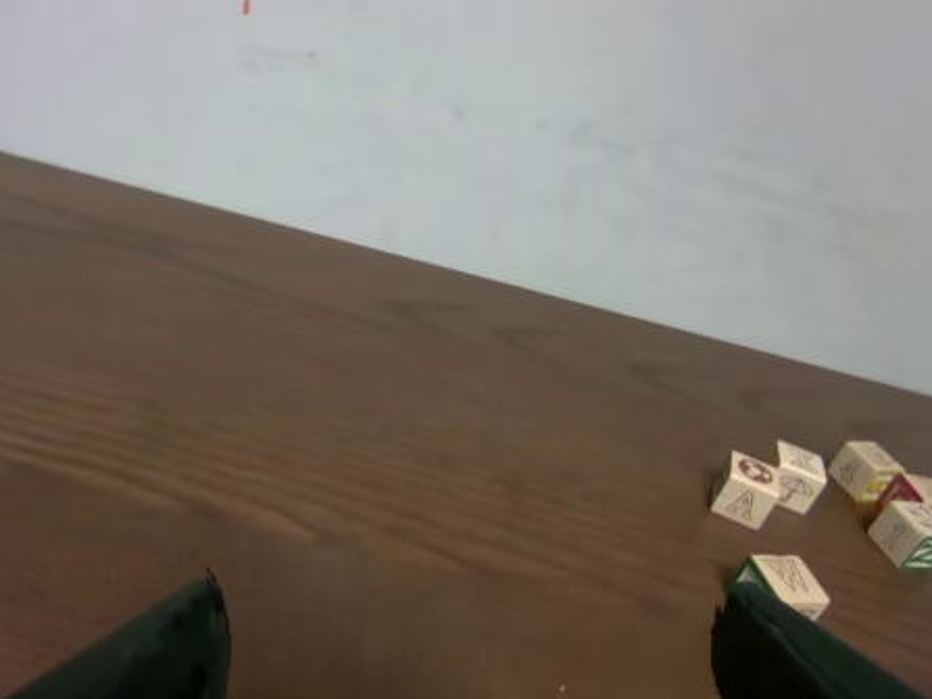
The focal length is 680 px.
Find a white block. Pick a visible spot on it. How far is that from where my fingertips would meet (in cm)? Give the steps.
Where the fingertips would meet: at (467, 617), depth ≈ 9.5 cm
White block: at (749, 483), depth ≈ 39.3 cm
Forward = object depth - fingertip depth = 39.3 - 9.5 = 29.8 cm
Right of the fingertips ≈ 16.1 cm
Down from the fingertips ≈ 2.8 cm
Straight-line distance = √(forward² + right² + down²) = √(29.8² + 16.1² + 2.8²) = 34.0 cm
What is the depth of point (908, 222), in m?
0.575
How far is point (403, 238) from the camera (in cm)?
59.9
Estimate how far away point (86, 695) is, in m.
0.064
